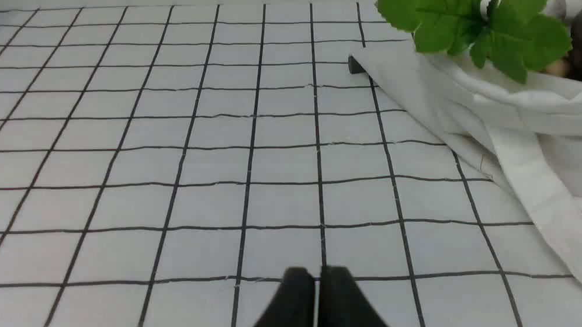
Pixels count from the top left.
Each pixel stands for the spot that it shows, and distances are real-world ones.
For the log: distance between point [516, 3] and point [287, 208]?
169 millimeters
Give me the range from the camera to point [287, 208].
324 millimeters
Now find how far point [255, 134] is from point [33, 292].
174 millimeters
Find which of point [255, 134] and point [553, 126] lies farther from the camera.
point [255, 134]
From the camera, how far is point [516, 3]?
263 millimeters
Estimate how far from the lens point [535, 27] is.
255 millimeters
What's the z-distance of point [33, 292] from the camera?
281 millimeters
